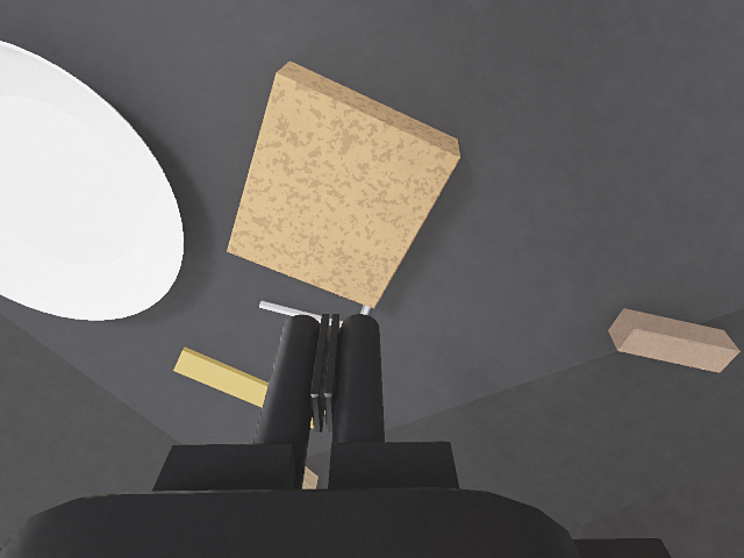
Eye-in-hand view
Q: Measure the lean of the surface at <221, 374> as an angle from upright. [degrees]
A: ~89°
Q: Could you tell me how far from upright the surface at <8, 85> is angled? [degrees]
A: ~68°
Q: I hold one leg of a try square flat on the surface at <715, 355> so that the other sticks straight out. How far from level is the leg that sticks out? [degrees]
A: ~89°
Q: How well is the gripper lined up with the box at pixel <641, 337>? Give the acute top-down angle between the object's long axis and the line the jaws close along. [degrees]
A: ~11°
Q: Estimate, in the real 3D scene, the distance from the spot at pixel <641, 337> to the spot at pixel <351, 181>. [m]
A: ~0.17 m
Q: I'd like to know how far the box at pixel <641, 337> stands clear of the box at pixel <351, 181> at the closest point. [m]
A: ~0.13 m
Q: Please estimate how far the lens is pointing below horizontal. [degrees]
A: ~54°
